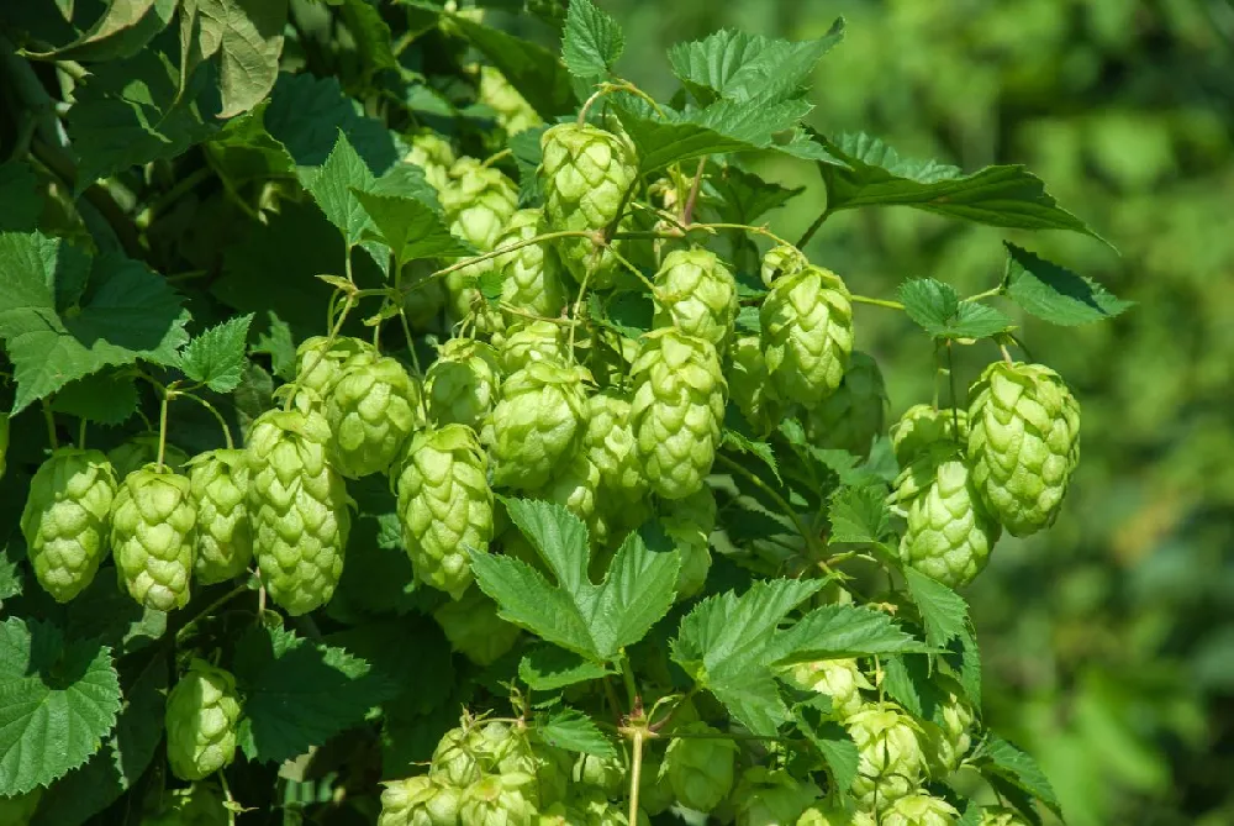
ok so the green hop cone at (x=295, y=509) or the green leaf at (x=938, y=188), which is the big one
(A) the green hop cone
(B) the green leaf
B
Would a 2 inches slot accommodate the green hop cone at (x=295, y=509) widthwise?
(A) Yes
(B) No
A
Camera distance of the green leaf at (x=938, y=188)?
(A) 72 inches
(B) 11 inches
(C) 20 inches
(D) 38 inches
C
